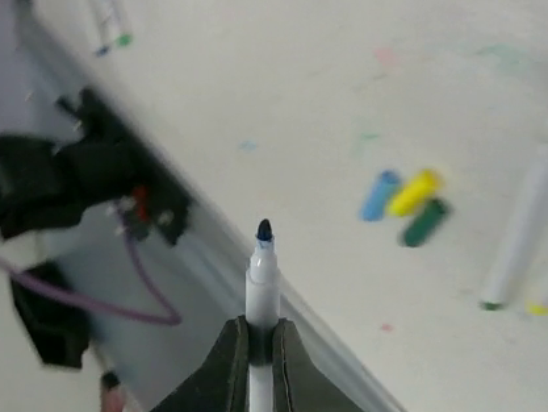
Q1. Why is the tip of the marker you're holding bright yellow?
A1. It isn't yellow; the tip is dark, almost black.

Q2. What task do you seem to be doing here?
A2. Probably putting caps on markers

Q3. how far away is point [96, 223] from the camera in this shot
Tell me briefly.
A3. Estimated at 70.3 cm.

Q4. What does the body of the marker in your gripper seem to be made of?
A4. White plastic

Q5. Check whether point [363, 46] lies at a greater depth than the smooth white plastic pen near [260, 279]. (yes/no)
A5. Yes

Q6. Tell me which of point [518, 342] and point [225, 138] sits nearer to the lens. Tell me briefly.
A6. Point [518, 342], it seems.

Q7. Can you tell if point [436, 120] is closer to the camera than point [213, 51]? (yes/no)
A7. Yes

